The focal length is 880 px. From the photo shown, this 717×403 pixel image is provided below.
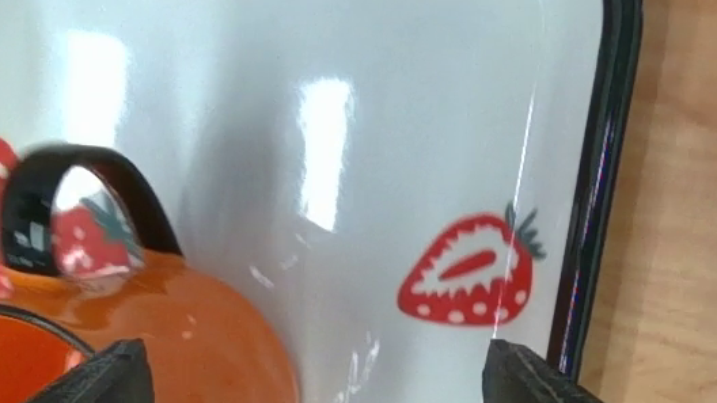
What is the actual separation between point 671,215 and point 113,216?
0.529 feet

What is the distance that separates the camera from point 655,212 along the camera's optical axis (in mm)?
230

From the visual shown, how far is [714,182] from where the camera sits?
0.23m

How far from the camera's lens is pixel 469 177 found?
0.24 meters

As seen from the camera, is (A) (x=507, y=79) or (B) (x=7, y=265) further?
(A) (x=507, y=79)

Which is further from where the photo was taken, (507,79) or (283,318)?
(283,318)

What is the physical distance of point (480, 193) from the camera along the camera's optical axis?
0.24m

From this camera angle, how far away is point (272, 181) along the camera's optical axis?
0.25 meters

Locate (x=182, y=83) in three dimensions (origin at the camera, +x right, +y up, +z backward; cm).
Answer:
(-5.2, 3.4, -25.8)

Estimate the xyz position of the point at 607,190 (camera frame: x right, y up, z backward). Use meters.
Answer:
(0.060, 0.002, -0.217)

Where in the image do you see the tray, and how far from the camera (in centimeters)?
(561, 42), 22.4 centimeters

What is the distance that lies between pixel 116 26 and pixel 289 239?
0.272 feet

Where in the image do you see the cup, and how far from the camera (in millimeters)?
[215,369], 210 millimeters

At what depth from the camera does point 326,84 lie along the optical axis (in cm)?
24.6

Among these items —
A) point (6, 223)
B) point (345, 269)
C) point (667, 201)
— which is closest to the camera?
point (6, 223)

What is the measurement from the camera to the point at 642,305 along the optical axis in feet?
0.76

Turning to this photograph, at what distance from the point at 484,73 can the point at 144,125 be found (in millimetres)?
102

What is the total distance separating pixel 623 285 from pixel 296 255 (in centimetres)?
9.0

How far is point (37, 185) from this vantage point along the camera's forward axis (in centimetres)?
18.9
